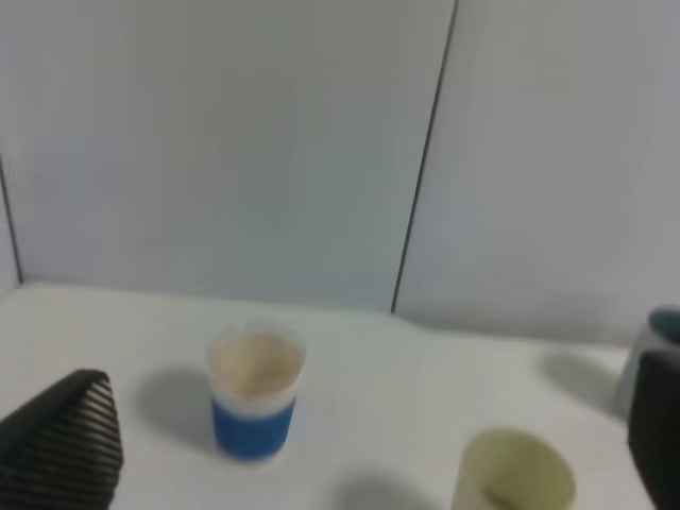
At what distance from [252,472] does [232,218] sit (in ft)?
0.889

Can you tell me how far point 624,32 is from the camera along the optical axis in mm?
582

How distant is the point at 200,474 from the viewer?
491mm

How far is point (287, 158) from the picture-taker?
639mm

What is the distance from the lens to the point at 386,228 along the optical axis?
67.8 cm

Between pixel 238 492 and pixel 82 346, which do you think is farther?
pixel 82 346

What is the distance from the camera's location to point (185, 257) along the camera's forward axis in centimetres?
69.5

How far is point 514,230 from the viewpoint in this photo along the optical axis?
68.1 cm

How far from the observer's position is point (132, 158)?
63.9 cm

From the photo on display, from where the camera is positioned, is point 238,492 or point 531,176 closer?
point 238,492

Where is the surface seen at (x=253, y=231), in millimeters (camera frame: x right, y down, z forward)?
(-90, -21, 679)

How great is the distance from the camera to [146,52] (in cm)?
58.8

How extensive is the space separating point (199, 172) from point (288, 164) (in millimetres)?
90

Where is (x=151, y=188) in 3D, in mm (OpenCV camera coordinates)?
(-190, -63, 656)

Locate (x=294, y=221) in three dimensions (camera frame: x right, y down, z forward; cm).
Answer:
(-4.6, -3.1, 67.3)

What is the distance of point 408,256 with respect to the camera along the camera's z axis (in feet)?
2.289

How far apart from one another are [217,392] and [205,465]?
6.6cm

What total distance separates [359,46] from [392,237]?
0.201m

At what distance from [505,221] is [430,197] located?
0.276 ft

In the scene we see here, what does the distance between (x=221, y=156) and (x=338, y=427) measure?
0.283m
